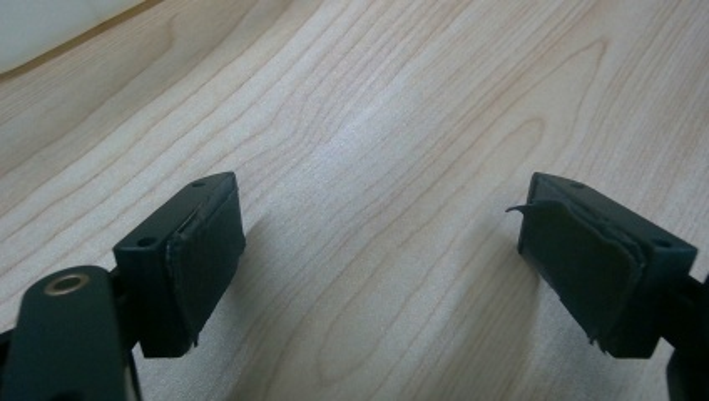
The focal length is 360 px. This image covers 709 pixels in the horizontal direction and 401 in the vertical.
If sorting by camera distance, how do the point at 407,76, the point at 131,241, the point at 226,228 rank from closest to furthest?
1. the point at 131,241
2. the point at 226,228
3. the point at 407,76

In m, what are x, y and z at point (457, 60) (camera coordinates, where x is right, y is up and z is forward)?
(0.037, 0.051, 0.131)

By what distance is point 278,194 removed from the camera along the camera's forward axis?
0.354 feet

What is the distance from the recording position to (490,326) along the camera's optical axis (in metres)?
0.09

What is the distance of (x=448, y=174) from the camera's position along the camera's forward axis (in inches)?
4.37

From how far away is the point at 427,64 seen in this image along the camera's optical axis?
0.426 ft

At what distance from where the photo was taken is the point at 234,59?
0.428 ft

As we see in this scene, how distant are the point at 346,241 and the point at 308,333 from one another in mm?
26

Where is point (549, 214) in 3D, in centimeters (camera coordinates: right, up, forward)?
(4.2, -0.3, 7.9)

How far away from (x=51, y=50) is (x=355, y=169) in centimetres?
12.2

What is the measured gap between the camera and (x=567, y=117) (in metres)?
0.12

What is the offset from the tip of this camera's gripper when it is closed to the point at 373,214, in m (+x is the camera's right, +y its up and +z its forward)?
(-0.004, -0.002, -0.006)

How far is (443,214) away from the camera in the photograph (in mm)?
106

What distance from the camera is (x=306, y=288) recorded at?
9.6cm

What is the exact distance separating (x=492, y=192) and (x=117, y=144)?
0.387 ft

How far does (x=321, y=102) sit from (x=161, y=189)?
0.188ft

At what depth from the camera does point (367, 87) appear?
0.411 feet

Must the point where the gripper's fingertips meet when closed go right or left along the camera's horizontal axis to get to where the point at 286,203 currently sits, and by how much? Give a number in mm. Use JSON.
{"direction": "left", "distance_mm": 30}

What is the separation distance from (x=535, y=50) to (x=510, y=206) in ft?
0.22

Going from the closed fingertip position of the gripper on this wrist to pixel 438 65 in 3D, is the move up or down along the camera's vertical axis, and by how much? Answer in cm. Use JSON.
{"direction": "up", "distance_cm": 5.0}

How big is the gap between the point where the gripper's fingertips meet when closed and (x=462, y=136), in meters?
0.03

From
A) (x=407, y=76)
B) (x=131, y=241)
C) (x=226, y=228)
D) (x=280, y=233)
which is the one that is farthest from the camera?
(x=407, y=76)

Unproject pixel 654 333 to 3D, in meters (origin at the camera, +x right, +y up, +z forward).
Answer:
(0.050, -0.022, 0.061)

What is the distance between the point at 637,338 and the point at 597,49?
11.6cm

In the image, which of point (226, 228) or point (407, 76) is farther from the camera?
point (407, 76)

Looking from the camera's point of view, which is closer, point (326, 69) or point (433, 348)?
point (433, 348)

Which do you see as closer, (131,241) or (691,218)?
(131,241)
